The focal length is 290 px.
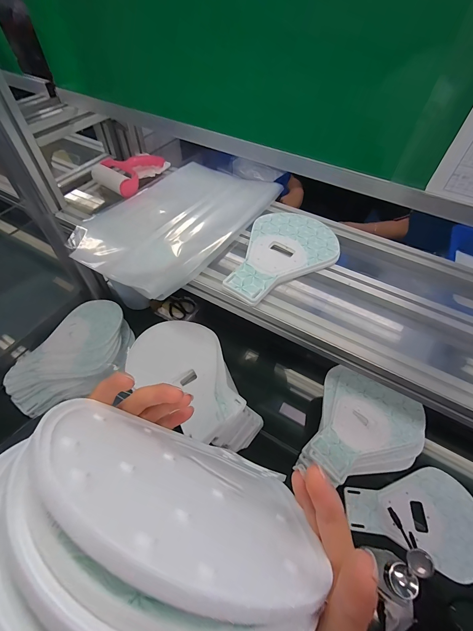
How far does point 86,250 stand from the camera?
568 mm

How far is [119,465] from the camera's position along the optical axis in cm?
15.6

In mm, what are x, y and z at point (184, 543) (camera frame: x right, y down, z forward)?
(-22, 94, 119)

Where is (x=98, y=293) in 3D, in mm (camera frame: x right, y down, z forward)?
(-409, -65, 852)

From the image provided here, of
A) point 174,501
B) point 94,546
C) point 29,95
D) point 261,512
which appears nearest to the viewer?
point 94,546

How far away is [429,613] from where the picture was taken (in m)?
0.43

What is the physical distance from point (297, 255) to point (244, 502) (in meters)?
0.43

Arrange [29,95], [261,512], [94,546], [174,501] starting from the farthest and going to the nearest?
[29,95], [261,512], [174,501], [94,546]

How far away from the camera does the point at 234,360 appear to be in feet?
3.63

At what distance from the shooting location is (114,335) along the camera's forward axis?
2.345 feet

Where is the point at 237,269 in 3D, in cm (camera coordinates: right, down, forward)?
(0.2, -8.0, 50.8)

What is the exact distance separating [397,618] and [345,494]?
173 millimetres

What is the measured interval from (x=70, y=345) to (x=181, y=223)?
0.41 metres

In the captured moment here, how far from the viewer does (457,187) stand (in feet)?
1.12

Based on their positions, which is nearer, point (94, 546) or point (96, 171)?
point (94, 546)

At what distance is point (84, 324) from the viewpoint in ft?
2.42

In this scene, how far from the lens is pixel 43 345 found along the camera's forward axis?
2.364 ft

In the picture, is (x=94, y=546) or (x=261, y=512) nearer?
(x=94, y=546)

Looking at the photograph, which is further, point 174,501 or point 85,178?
point 85,178

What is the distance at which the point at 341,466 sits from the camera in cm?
48.6

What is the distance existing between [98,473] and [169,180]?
0.70 m

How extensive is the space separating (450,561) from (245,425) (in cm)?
43.7

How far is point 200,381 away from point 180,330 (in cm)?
11.4
